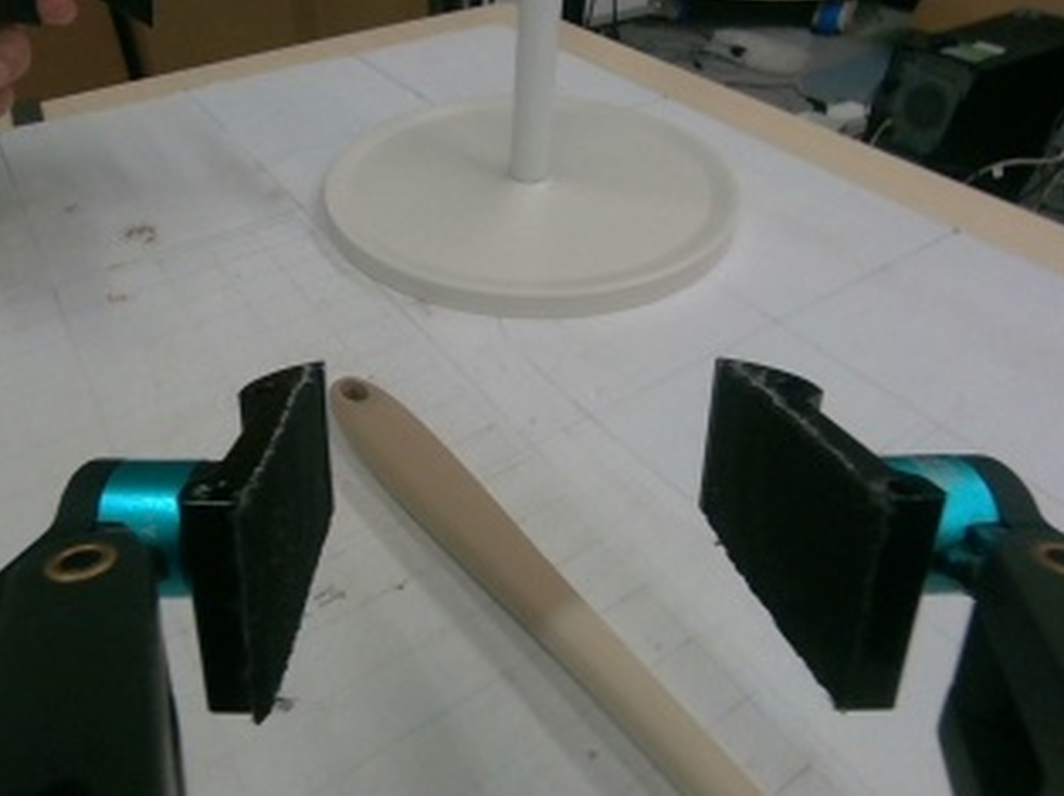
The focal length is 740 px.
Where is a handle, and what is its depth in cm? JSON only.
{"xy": [489, 543], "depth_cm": 21.1}
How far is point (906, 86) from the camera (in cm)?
137.9
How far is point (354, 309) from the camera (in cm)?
31.5
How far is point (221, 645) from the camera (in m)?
0.070
